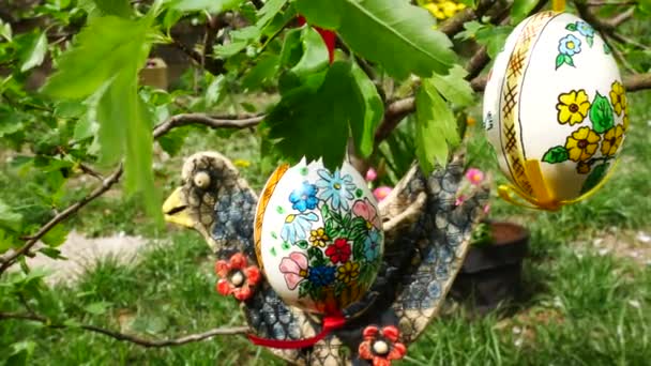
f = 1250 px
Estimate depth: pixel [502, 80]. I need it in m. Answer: About 0.400m.
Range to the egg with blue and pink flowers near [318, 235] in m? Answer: About 0.429m.
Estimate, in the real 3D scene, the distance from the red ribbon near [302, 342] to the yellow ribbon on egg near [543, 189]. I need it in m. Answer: About 0.136m.
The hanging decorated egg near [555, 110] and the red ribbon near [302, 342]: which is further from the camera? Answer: The red ribbon.
